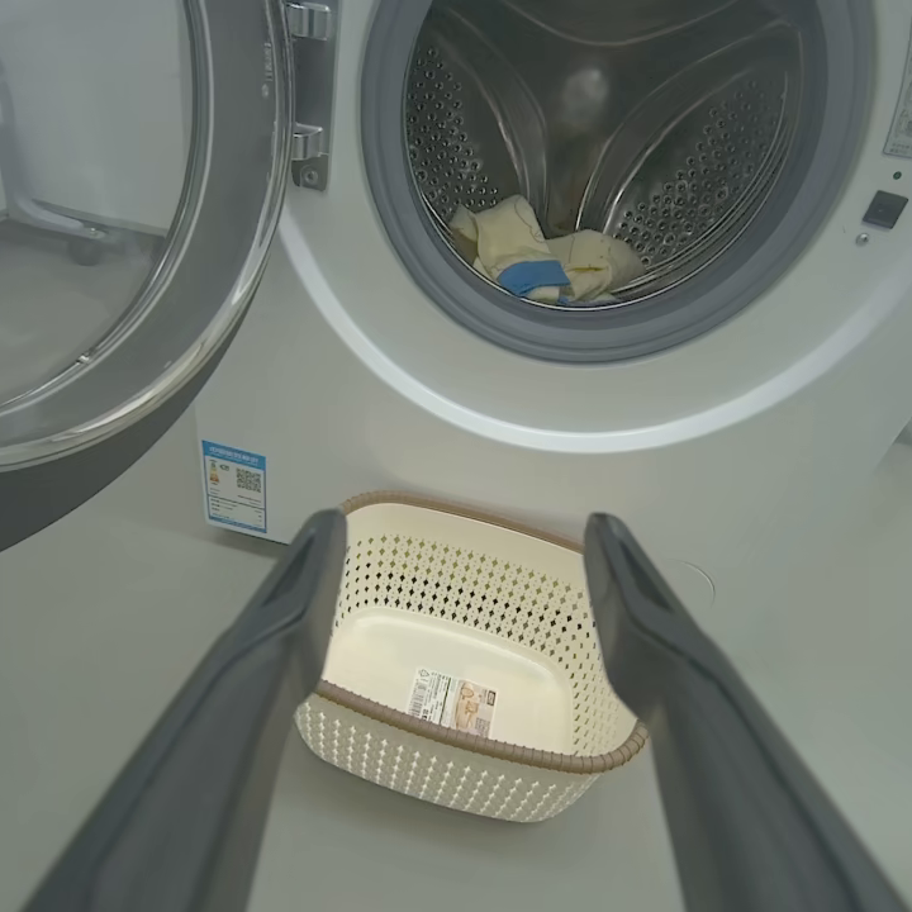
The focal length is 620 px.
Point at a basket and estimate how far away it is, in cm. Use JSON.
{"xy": [466, 641], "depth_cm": 62.9}
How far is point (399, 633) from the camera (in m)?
0.624
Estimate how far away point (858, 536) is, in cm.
92.5
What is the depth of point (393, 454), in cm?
56.9
